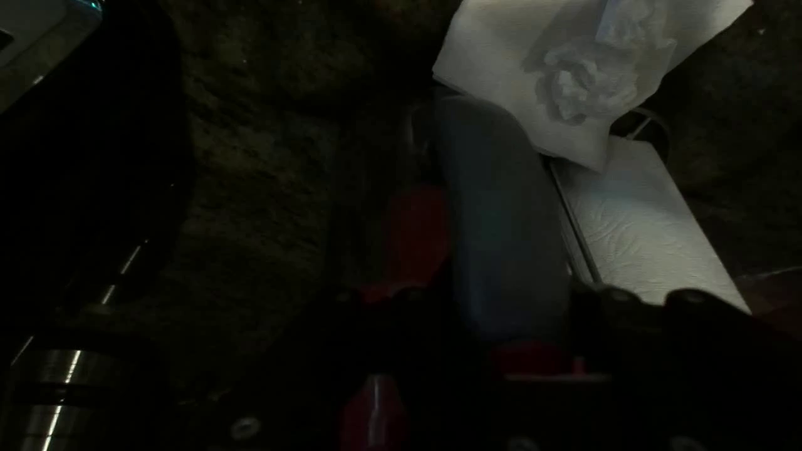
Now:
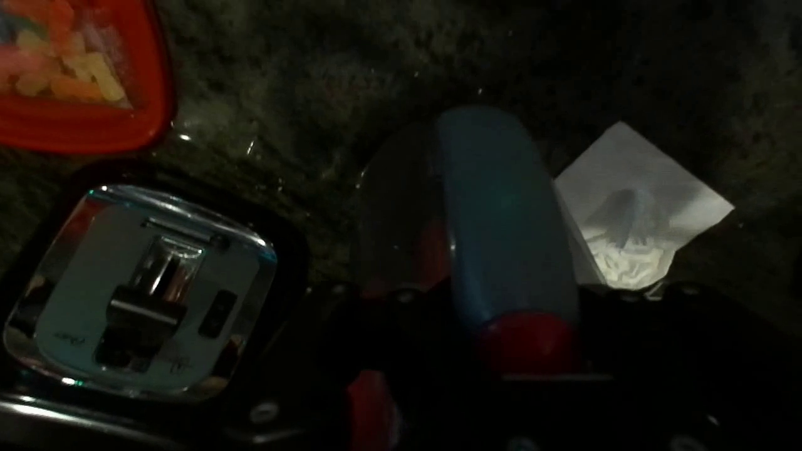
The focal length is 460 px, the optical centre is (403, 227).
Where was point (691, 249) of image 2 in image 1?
[691, 68]
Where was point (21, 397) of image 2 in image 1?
out of view
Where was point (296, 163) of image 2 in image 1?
out of view
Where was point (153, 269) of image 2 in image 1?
out of view
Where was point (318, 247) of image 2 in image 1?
[192, 38]
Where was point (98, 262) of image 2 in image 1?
out of view
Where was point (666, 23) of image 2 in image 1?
out of view
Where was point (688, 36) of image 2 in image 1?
out of view
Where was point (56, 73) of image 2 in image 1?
out of view
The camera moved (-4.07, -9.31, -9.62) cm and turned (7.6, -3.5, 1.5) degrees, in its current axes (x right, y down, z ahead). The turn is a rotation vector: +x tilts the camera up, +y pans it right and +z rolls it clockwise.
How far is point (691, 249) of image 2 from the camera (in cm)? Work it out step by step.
Same point in image 1: (691, 68)
Lens distortion: small
Without the rotation = (691, 68) rotated by (-7.6, 3.5, -1.5) degrees = (716, 121)
Parallax in y = 121 - 249 = -128 px
Pixels from centre = 121 - 227 = -106 px
Depth = (focal length · move down - pixels from centre · move ahead) / parallax = (460 · (-9.31) - (-106) · (-9.62)) / (-128) = (-4282.6 - 1019.72) / (-128) = -5302.32 / (-128) = 41.4 cm
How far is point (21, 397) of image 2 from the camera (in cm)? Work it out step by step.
Same point in image 1: out of view, so can't triangulate
Estimated depth ≈ 22.0 cm
